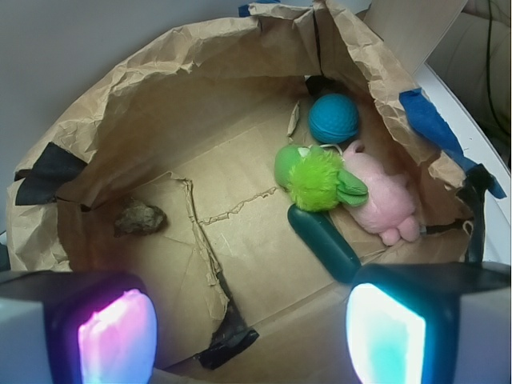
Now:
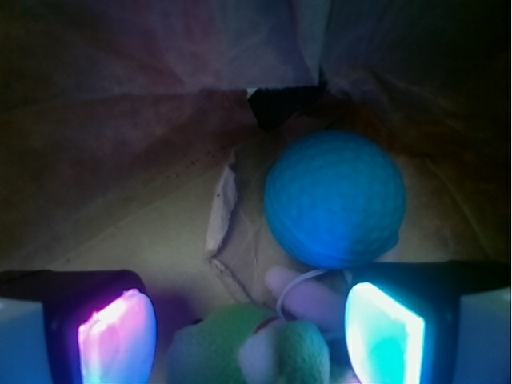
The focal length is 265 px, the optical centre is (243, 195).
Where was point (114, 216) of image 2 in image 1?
[248, 126]
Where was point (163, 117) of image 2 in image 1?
[270, 87]
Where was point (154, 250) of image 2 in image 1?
[264, 139]
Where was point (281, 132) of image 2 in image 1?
[318, 96]
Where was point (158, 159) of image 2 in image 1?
[265, 104]
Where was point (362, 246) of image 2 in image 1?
[339, 129]
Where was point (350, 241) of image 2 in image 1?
[336, 127]
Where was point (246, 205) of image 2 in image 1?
[301, 123]
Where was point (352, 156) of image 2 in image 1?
[339, 101]
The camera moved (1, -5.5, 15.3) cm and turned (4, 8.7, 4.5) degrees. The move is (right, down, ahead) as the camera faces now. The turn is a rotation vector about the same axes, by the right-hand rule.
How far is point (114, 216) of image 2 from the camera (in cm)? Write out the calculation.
Match in image 1: (248, 126)
Lens distortion: small
With the camera's turn undone = (248, 126) rotated by (-4, -8.7, -4.5) degrees = (203, 146)
Parallax in x = 203 - 114 = 89 px
Pixels from centre = 203 - 243 = -40 px
Depth = (focal length * move right - pixels from centre * move ahead) / parallax = (265 * 1 - (-40) * 15.3) / 89 = (265 - (-612)) / 89 = 877 / 89 = 9.9 cm
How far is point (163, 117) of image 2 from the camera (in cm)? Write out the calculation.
Match in image 1: (270, 87)
Lens distortion: small
With the camera's turn undone = (270, 87) rotated by (-4, -8.7, -4.5) degrees = (222, 108)
Parallax in x = 222 - 163 = 59 px
Pixels from centre = 222 - 243 = -21 px
Depth = (focal length * move right - pixels from centre * move ahead) / parallax = (265 * 1 - (-21) * 15.3) / 59 = (265 - (-321.3)) / 59 = 586.3 / 59 = 9.9 cm
